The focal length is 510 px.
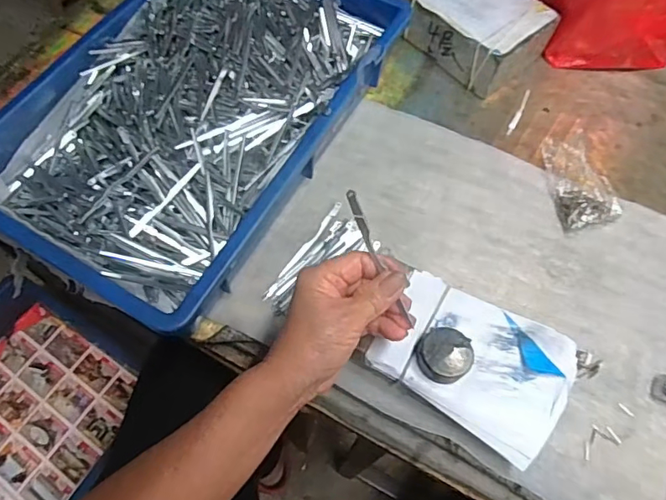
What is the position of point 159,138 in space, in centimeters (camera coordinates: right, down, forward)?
(-17.1, -10.8, 47.8)

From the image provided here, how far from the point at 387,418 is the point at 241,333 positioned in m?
0.140

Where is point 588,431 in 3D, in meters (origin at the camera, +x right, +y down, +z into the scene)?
(0.199, 0.143, 0.428)

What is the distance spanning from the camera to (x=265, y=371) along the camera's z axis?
324 mm

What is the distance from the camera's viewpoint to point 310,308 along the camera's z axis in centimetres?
33.7

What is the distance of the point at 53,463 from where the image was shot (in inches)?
24.40

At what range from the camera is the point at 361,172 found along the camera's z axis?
1.750 ft

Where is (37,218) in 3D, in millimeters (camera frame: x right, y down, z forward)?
(-280, -30, 454)

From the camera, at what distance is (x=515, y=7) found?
55.5 cm

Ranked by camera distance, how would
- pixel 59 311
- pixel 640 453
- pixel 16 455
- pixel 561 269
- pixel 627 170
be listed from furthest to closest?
1. pixel 59 311
2. pixel 16 455
3. pixel 627 170
4. pixel 561 269
5. pixel 640 453

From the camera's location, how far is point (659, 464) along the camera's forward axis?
420 millimetres

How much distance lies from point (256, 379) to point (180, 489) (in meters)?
0.076

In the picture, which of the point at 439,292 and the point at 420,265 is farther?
the point at 420,265

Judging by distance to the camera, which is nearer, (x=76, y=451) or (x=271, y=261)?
(x=271, y=261)

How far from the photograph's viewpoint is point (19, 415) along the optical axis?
640mm

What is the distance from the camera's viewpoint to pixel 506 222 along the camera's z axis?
0.508 metres

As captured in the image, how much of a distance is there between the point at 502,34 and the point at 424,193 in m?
0.187

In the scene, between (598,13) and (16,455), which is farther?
(16,455)

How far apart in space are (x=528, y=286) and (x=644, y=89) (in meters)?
0.295

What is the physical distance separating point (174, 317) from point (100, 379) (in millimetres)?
376

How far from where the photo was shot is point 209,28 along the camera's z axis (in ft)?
1.698

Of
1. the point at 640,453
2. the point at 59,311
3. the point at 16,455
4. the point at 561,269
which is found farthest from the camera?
the point at 59,311

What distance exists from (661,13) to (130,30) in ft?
1.792
